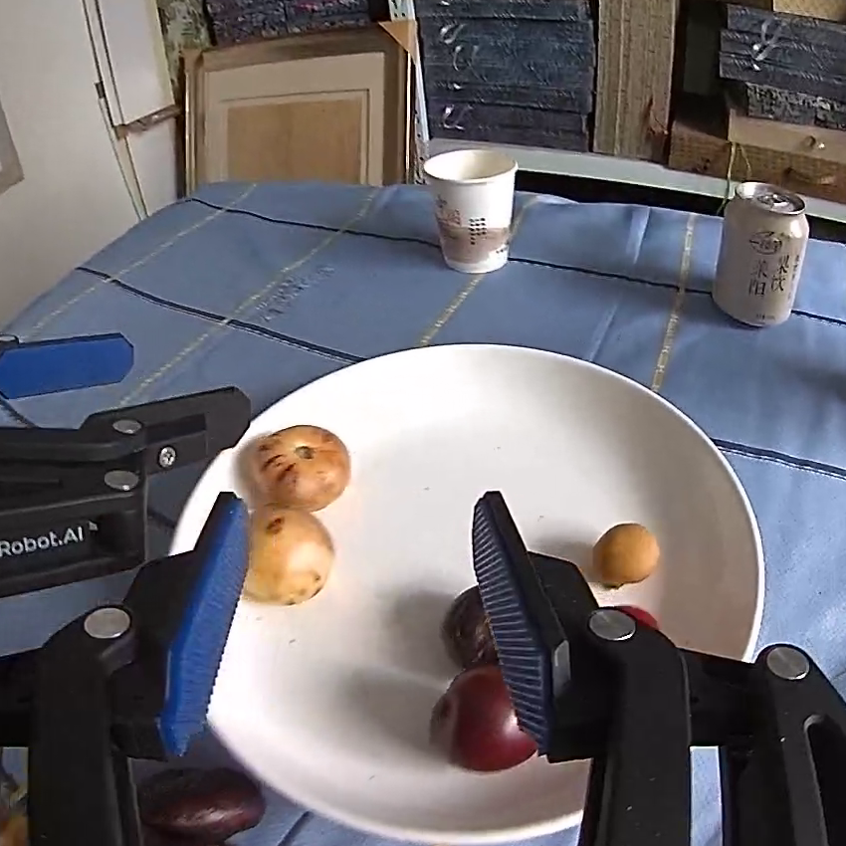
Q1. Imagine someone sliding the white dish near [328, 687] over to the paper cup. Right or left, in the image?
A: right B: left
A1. A

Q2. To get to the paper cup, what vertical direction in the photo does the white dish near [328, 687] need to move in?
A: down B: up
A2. B

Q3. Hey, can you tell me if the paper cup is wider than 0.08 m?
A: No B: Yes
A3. A

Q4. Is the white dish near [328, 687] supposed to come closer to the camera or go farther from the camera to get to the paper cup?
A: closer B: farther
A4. B

